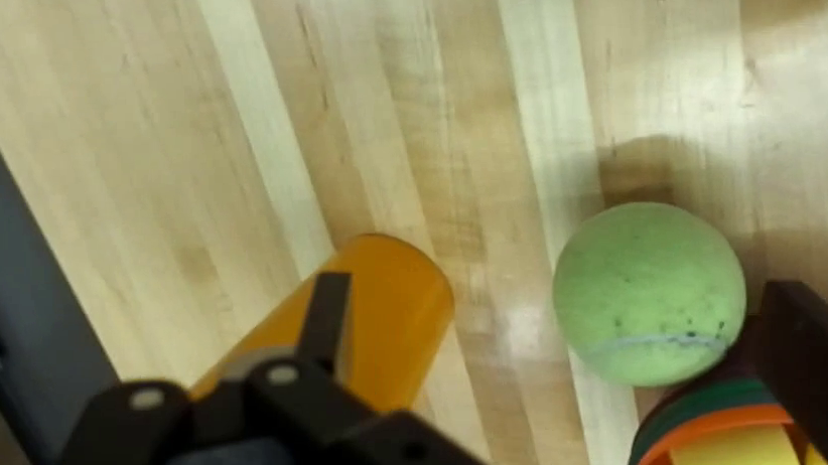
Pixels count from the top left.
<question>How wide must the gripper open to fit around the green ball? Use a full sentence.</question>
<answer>The real width of the green ball is roughly 2.5 in.</answer>
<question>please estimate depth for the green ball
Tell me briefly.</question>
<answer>The depth at the green ball is 9.3 in.</answer>
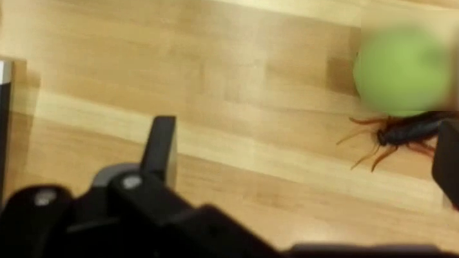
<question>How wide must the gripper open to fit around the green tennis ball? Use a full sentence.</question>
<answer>The real width of the green tennis ball is roughly 2.5 in.</answer>
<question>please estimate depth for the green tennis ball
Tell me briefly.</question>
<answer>The depth at the green tennis ball is 11.9 in.</answer>
